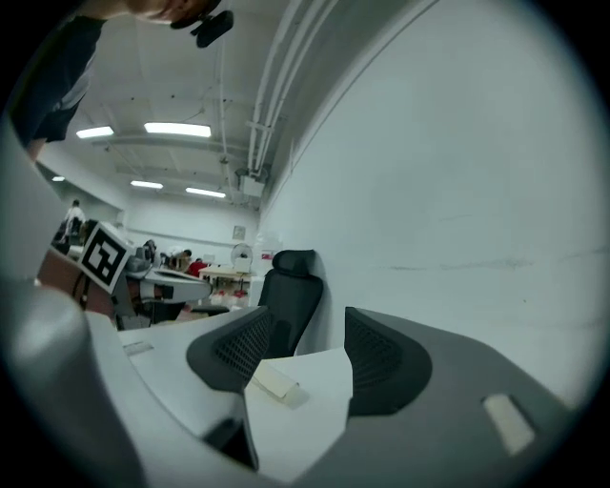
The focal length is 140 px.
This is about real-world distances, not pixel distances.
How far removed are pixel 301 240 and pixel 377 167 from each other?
74.1 cm

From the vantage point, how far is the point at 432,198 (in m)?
0.289

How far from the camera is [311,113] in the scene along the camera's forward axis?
1.346m

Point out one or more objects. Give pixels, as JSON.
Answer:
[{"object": "case", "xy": [276, 381]}]

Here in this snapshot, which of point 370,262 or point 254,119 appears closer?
point 370,262

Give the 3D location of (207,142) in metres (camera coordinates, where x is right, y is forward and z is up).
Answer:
(-2.130, 2.451, 2.107)

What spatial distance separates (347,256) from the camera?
585mm

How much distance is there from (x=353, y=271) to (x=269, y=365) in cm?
42.8

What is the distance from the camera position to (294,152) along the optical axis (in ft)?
5.536

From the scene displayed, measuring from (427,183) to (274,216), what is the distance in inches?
92.02

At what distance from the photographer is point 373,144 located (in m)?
0.494

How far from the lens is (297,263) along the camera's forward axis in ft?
2.858

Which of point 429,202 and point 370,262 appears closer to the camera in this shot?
point 429,202

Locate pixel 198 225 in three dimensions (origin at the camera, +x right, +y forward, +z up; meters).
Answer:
(-3.772, 4.456, 0.467)

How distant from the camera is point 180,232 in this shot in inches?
165.02

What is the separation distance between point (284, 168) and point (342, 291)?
2153mm

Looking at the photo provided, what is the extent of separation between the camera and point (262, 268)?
1.505m

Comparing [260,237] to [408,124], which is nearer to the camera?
[408,124]
